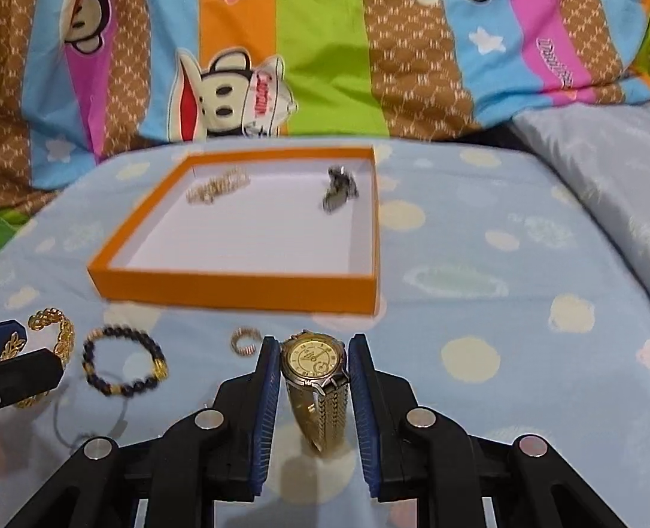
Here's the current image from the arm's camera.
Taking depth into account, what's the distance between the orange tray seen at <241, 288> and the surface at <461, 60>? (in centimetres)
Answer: 51.2 cm
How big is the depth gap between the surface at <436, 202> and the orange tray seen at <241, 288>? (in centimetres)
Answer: 10.4 cm
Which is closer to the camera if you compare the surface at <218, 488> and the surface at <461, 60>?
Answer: The surface at <218, 488>
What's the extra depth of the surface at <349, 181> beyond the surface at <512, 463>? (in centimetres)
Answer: 27.7 cm
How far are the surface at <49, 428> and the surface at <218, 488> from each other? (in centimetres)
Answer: 18.8 cm
